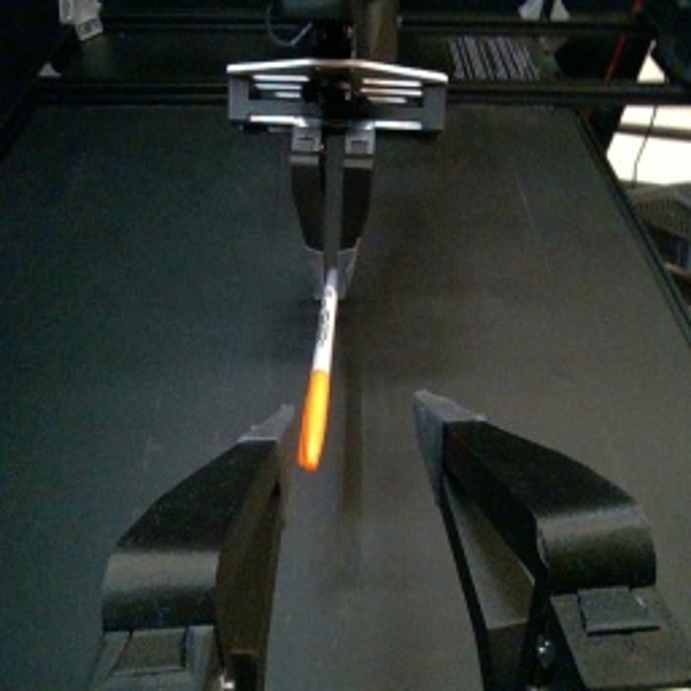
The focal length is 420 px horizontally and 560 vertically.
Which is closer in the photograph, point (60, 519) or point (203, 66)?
point (60, 519)

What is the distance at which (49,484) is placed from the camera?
308 mm

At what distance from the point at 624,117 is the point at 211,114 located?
0.642m

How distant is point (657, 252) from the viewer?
45.3 centimetres

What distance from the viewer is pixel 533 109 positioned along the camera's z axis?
587 mm

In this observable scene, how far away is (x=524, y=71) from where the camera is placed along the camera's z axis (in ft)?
2.162

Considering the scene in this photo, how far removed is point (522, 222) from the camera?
468 mm

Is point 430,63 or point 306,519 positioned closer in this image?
point 306,519

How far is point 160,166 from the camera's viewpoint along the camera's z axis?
496 mm

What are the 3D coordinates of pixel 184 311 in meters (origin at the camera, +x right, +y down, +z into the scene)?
(-0.148, -0.027, 0.391)

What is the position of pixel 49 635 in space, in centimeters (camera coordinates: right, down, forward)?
(-18.5, 13.4, 26.2)

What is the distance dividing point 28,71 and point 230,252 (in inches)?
15.36

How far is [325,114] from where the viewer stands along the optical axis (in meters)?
0.280

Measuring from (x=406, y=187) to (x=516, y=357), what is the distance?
0.203 m

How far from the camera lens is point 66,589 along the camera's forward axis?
27.5cm

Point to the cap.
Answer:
(317, 425)

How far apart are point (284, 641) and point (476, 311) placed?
269 millimetres

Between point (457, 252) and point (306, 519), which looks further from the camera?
point (457, 252)
